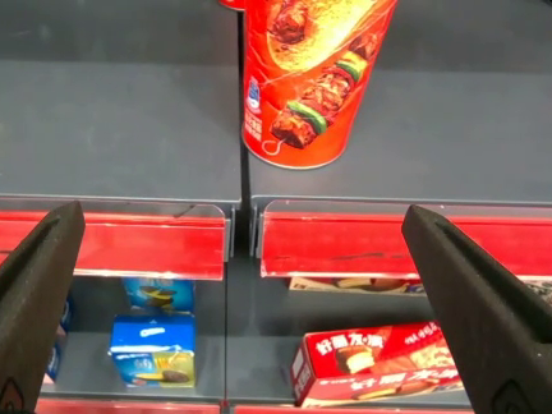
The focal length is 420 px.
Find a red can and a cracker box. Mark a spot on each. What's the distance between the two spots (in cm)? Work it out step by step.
Red can: at (313, 37), depth ≈ 18.7 cm
Cracker box: at (369, 363), depth ≈ 44.3 cm
Gap in the image plane ≈ 25.8 cm
Depth gap = 44.3 - 18.7 = 25.6 cm
Total distance = √(gap in the image plane² + depth gap²) = √(25.8² + 25.6²) = 36.3 cm
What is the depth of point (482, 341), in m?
0.087
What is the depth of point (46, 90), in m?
0.297
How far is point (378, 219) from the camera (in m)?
0.224
